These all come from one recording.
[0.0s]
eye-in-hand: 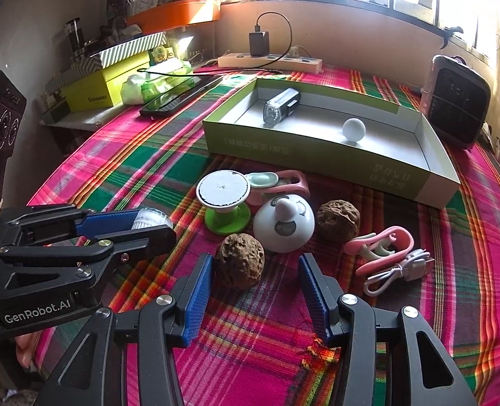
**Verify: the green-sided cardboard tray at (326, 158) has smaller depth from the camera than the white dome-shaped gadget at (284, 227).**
Nope

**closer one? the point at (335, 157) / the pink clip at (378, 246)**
The pink clip at (378, 246)

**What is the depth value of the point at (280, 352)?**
9.4 centimeters

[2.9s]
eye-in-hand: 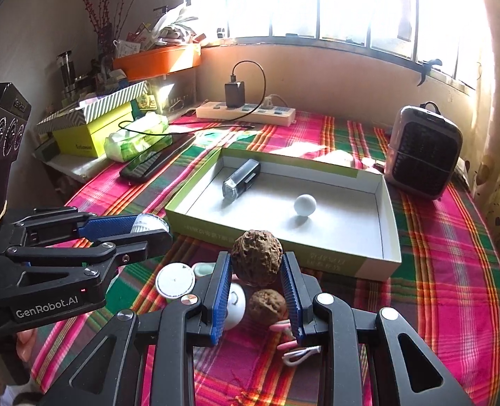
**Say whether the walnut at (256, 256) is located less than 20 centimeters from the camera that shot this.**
Yep

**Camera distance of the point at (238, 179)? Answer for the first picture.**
13.7 centimeters

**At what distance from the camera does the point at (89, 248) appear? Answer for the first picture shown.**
8.0 centimeters

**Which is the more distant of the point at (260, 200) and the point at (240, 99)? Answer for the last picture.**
The point at (240, 99)

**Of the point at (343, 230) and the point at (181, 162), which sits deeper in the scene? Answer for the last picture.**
The point at (181, 162)

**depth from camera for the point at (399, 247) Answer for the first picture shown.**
11.4 centimeters

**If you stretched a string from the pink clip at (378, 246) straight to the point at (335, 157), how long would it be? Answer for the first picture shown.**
7.6 centimeters

